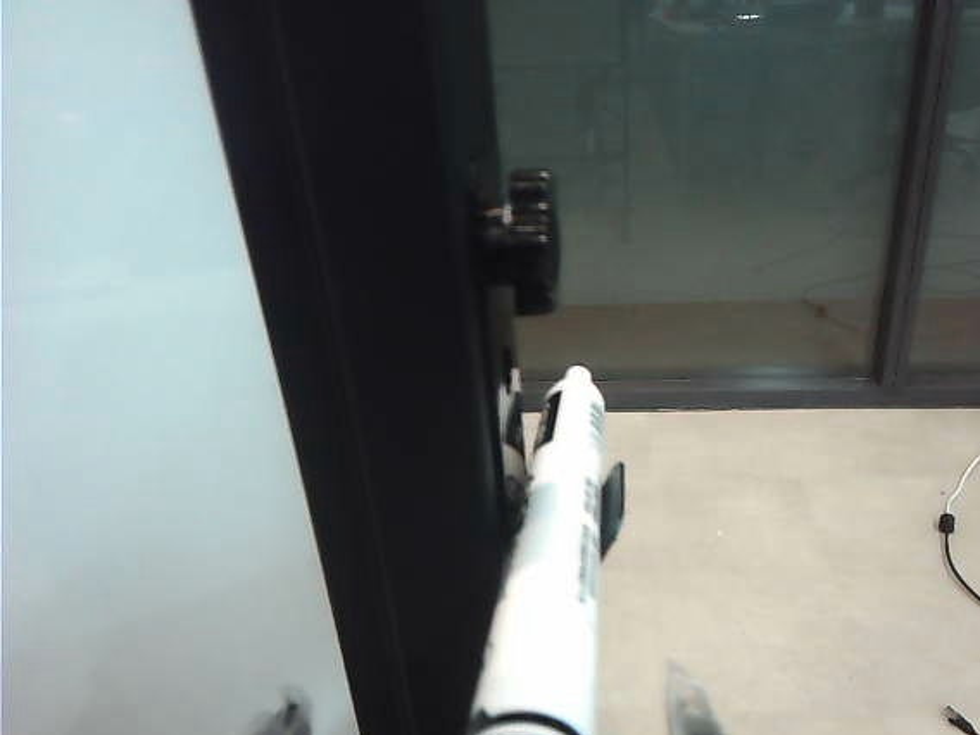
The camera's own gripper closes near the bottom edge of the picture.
(1) distance from fingertips to the pen located at [556, 589] in m? Just the number.
Solution: 0.024
(2) Based on the hand-eye camera, up or down to aim at the black knob located at [527, 233]?
Solution: up
(3) how much to nudge the hand left or right for the small black shelf bracket located at [608, 511]
I need it in m. Just the number. Use signs: + is left.
Solution: -0.016
(4) What lateral correction lines the TCP up with the black knob located at [527, 233] in m? Just the number. Count left as positive.
Solution: -0.003
(5) What is the forward (approach-axis) distance from the jaw tips to the small black shelf bracket located at [608, 511] in m? Just the number.
Solution: 0.054
(6) In the approach direction, what's the distance between the fingertips and the black knob located at [527, 233] in m? Just the number.
Solution: 0.050
